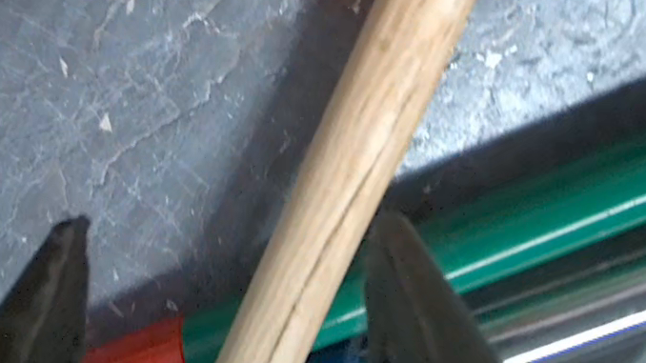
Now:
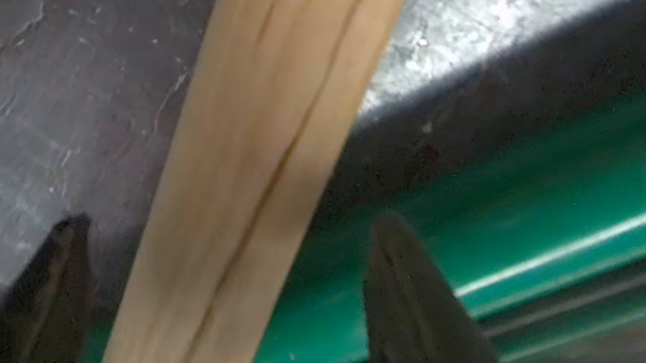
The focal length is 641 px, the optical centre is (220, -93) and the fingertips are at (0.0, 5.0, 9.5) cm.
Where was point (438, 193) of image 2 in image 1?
[431, 224]
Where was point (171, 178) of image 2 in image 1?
[289, 206]
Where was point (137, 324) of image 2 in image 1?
[257, 298]
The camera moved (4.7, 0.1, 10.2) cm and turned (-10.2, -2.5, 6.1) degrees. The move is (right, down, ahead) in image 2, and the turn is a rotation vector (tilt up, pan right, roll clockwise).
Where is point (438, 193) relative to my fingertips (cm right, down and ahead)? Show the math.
In image 1: (431, 224)
Lens distortion: small, but non-square pixels can throw off triangulation
Depth ~ 12.0 cm
Right of the camera ~ 4.1 cm
Down from the camera ~ 5.0 cm
Offset = (right, down, depth) - fingertips = (4.1, 5.0, 12.0) - (0.0, 5.0, 9.5) = (4.1, 0.0, 2.5) cm
Would closing now pinch that exact spot? no
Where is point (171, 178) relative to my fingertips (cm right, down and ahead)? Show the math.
In image 1: (289, 206)
Lens distortion: small
With the camera's turn undone = (289, 206) rotated by (10.2, 2.5, -6.1) degrees = (336, 68)
Parallax in x = 336 - 171 = 165 px
Pixels from centre = 336 - 220 = 116 px
Depth = (focal length * move right - pixels from centre * move ahead) / parallax = (641 * 4.7 - 116 * 10.2) / 165 = (3012.7 - 1183.2) / 165 = 1829.5 / 165 = 11.1 cm
Right of the camera ~ -0.9 cm
Down from the camera ~ 4.4 cm
Offset = (right, down, depth) - fingertips = (-0.9, 4.4, 11.1) - (0.0, 5.0, 9.5) = (-0.9, -0.6, 1.6) cm
Would closing now pinch that exact spot? no
